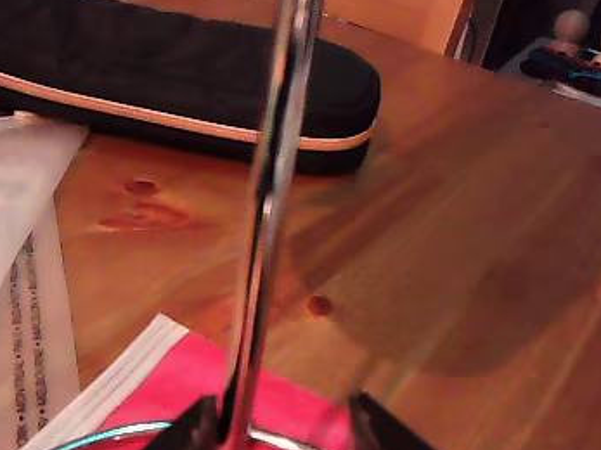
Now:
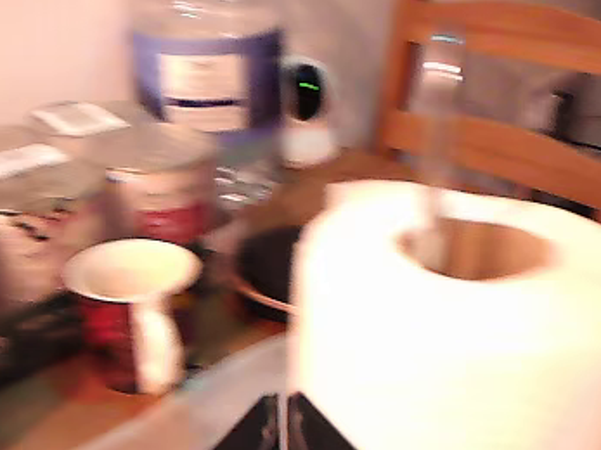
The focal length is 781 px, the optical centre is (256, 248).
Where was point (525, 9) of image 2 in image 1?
out of view
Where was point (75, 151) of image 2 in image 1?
out of view
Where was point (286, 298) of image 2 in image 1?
out of view
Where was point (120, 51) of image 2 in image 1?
out of view
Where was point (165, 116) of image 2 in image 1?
out of view
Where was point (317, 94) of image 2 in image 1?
out of view
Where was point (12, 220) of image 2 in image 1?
out of view
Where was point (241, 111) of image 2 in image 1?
out of view
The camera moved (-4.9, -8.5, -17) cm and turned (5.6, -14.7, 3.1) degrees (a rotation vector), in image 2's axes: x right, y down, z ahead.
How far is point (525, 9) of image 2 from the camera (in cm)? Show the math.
Match in image 1: out of view, so can't triangulate
Depth by eye ≈ 84.5 cm
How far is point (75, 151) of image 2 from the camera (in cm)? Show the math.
Match in image 1: out of view, so can't triangulate
Depth by eye ≈ 61.2 cm
